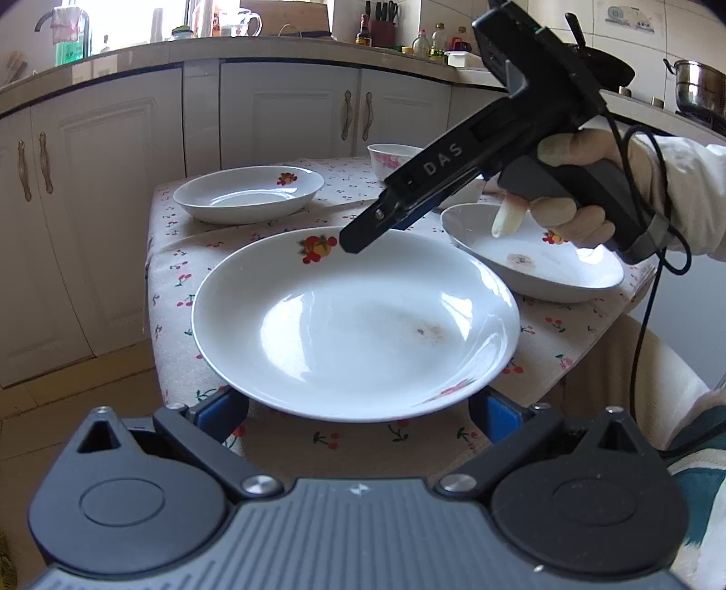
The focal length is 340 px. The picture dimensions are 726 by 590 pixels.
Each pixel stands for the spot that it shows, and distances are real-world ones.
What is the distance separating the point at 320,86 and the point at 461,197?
596 mm

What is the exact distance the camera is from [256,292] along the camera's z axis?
0.206 metres

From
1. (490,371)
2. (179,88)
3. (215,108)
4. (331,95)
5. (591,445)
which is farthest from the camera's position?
(331,95)

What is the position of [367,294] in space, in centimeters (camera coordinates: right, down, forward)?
(0.4, -0.7, 22.5)

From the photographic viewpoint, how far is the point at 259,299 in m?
0.205

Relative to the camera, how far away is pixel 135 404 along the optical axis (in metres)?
0.753

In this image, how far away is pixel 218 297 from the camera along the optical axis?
0.595ft

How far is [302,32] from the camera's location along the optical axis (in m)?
0.923

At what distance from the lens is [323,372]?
0.167 m

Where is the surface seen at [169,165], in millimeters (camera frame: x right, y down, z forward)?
(-433, -315, 633)

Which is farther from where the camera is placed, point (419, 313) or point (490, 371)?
point (419, 313)

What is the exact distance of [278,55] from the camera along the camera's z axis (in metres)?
0.596

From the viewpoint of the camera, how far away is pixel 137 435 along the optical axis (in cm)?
7.7

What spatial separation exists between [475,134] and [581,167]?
2.70 inches

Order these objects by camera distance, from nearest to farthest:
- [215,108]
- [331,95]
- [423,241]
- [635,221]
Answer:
1. [635,221]
2. [423,241]
3. [215,108]
4. [331,95]

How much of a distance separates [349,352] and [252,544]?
0.140 meters

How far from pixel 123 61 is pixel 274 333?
685 millimetres

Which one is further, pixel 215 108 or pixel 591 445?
pixel 215 108

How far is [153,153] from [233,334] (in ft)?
2.210

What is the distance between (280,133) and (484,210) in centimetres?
62.3

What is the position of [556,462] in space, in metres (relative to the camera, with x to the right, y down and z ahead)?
(0.043, 0.035, 0.060)

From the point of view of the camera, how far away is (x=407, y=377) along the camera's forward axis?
0.540 ft

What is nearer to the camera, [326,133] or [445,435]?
[445,435]
